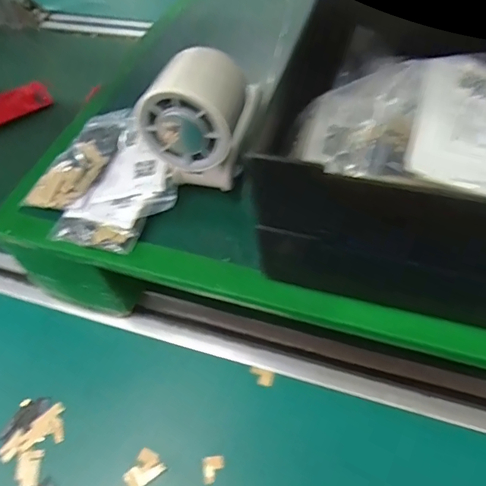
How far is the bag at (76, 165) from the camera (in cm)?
37.0
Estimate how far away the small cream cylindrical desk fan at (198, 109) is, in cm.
31.3
